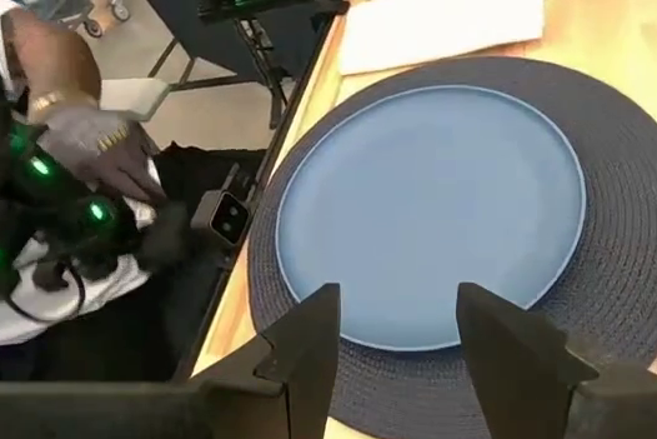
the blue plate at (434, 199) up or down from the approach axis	down
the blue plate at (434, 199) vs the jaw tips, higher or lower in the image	higher
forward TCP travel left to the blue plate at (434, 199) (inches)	10.0
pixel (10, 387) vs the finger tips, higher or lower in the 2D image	lower
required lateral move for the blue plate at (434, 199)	right
